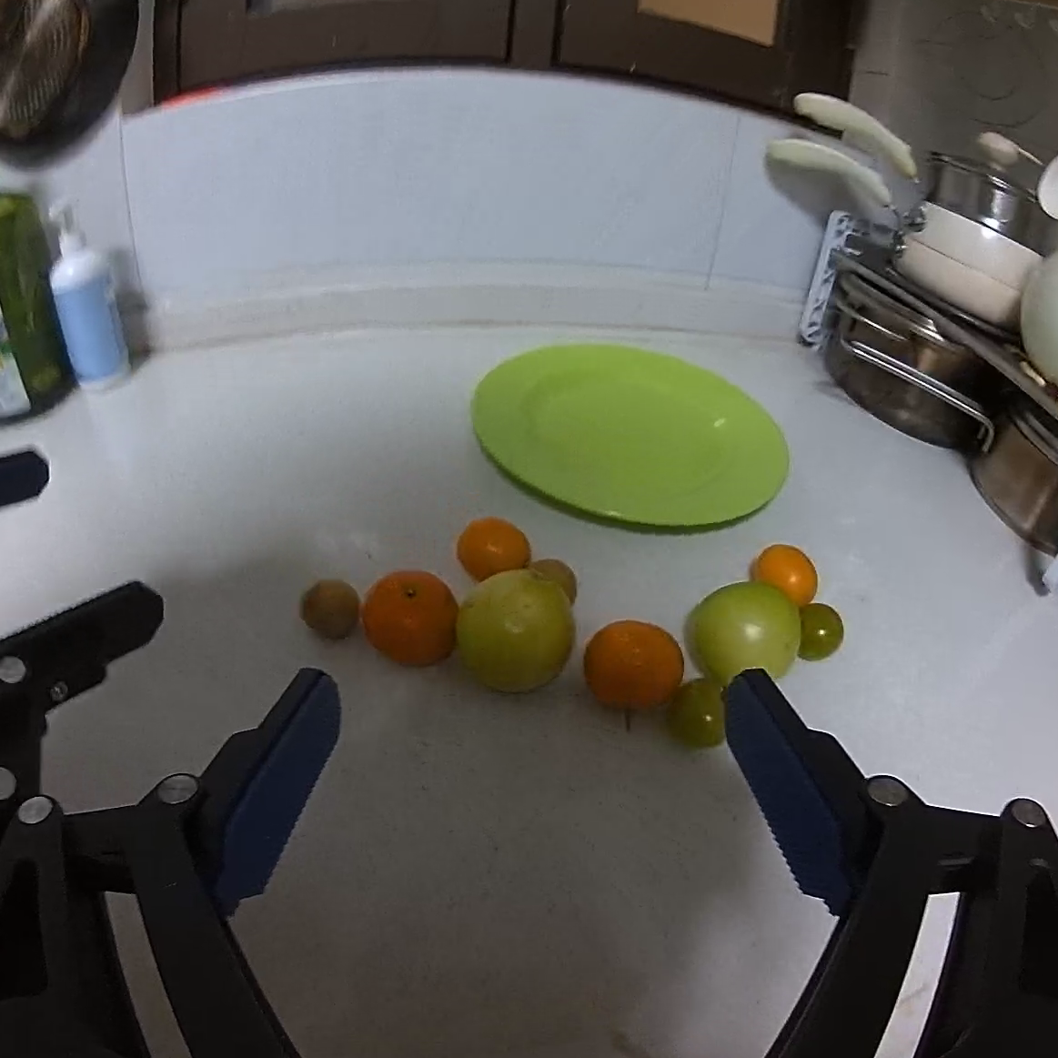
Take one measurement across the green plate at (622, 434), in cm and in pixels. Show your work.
True size: about 21.8 cm
Edges: (473, 400), (787, 469)
Size in pixels = sqrt((787 - 473)^2 + (469 - 400)^2) = 321 px
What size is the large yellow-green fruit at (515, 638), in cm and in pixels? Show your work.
True size: about 4.8 cm
Edges: (515, 570), (515, 691)
Size in pixels = 691 - 570 = 121 px
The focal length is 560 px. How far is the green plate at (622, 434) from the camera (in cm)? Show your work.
Distance from the camera = focal length * true size / size in pixels = 560 * 21.8 / 321 = 38.0 cm
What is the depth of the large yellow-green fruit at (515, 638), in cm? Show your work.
Distance from the camera = focal length * true size / size in pixels = 560 * 4.8 / 121 = 22.2 cm
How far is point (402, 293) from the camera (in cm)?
48.9
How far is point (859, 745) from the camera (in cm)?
21.7
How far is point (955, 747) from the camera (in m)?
0.212
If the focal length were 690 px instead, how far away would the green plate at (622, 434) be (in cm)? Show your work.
Distance from the camera = focal length * true size / size in pixels = 690 * 21.8 / 321 = 46.9 cm
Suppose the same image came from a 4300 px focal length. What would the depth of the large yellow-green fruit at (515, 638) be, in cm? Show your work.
Distance from the camera = focal length * true size / size in pixels = 4300 * 4.8 / 121 = 170.6 cm
